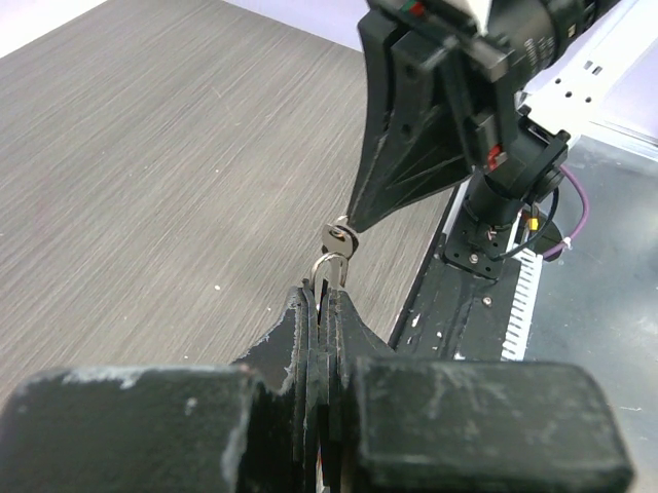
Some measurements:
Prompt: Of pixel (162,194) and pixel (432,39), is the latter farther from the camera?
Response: No.

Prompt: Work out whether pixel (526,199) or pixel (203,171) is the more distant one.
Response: Pixel (203,171).

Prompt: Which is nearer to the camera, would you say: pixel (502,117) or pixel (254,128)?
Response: Pixel (502,117).

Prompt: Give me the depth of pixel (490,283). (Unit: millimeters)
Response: 474 millimeters.

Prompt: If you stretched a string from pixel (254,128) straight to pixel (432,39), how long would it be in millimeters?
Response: 460 millimeters.

